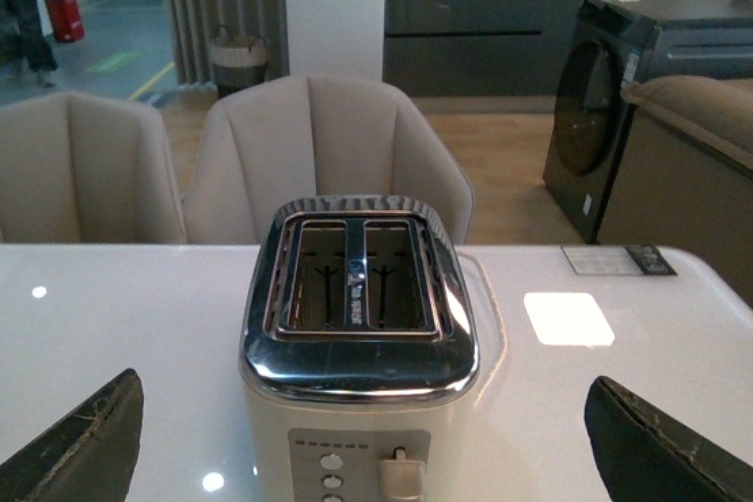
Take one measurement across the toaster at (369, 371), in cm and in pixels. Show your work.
Real size ≈ 14.0 cm
Edge pixels: (240, 371), (476, 371)
Size in pixels = 476 − 240 = 236 px
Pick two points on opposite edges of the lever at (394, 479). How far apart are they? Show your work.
Real size ≈ 2.6 cm
Edge pixels: (379, 479), (422, 479)
Size in pixels = 422 − 379 = 43 px
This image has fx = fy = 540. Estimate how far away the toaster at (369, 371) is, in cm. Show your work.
Depth = focal length × real size ÷ size in pixels = 540 × 14.0 ÷ 236 = 32.0 cm
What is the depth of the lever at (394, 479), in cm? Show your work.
Depth = focal length × real size ÷ size in pixels = 540 × 2.6 ÷ 43 = 32.7 cm
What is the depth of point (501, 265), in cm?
74.6
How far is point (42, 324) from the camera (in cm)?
66.4
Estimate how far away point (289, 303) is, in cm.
37.4
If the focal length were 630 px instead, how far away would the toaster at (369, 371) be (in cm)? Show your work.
Depth = focal length × real size ÷ size in pixels = 630 × 14.0 ÷ 236 = 37.4 cm
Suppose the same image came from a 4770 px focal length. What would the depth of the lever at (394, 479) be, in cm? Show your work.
Depth = focal length × real size ÷ size in pixels = 4770 × 2.6 ÷ 43 = 288.4 cm
